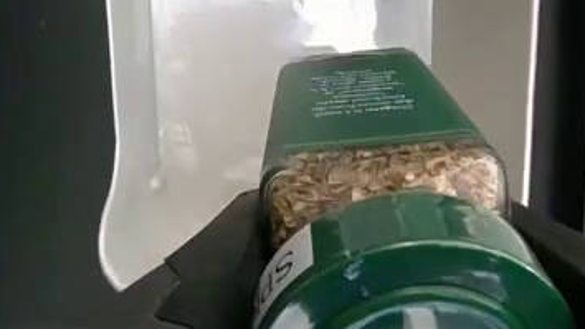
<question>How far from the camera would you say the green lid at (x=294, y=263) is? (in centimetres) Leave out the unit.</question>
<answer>6.9</answer>
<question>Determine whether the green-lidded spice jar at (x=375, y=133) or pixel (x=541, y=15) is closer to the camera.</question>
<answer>green-lidded spice jar at (x=375, y=133)</answer>
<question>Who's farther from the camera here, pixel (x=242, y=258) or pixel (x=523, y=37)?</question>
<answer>pixel (x=523, y=37)</answer>
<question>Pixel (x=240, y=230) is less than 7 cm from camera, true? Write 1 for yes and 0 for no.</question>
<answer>0</answer>
